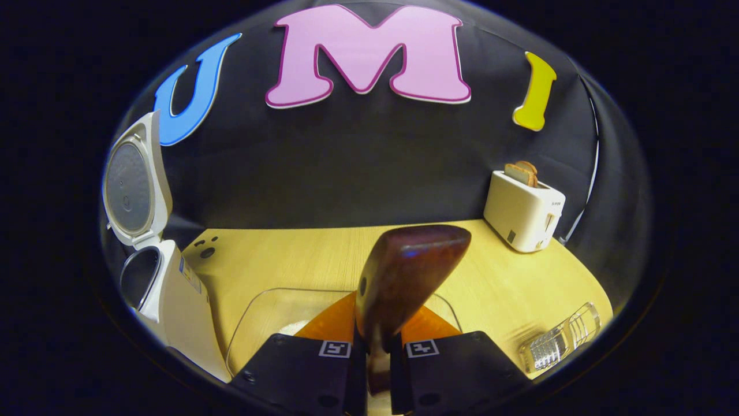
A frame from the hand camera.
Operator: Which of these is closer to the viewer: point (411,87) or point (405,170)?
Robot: point (411,87)
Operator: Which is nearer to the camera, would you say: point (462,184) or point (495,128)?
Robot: point (495,128)
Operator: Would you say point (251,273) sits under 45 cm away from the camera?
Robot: yes
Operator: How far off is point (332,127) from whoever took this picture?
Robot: 28.5 cm
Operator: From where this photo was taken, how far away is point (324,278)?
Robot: 32.6 cm
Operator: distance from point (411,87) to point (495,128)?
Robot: 22.4 cm
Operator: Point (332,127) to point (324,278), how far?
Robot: 30.9 cm
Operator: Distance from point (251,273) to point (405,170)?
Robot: 41.5 cm
